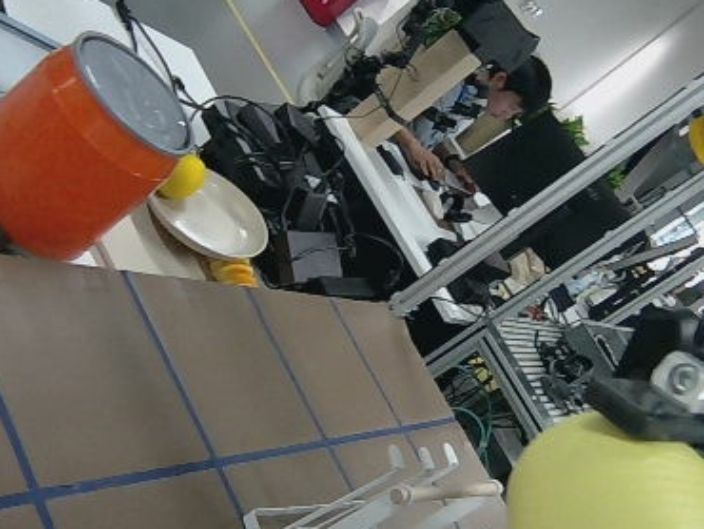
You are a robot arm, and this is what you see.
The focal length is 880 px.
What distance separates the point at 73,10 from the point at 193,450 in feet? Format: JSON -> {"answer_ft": 2.9}
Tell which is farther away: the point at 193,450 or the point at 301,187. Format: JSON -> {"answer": "point at 301,187"}
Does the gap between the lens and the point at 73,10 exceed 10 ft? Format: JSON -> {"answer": false}
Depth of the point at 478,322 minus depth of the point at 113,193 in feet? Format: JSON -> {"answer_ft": 3.9}
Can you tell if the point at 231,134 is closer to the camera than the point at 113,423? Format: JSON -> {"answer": false}
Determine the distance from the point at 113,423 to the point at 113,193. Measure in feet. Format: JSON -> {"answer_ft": 0.8}
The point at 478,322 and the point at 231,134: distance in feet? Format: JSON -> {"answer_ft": 3.1}
